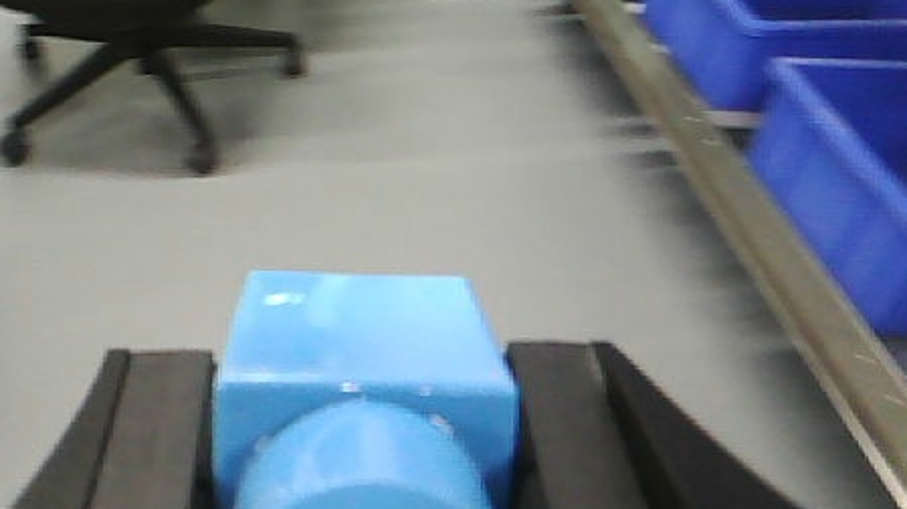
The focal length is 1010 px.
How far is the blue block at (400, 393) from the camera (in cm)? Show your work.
True size ≈ 3.0 cm
Edges: (217, 392), (516, 394)
Size in pixels = √((516 - 217)² + (394 - 392)²) = 299 px
Distance from the camera = focal length × true size / size in pixels = 1010 × 3.0 / 299 = 10.1 cm
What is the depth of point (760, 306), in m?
1.615
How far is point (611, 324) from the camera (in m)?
1.589
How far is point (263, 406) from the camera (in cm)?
10.0
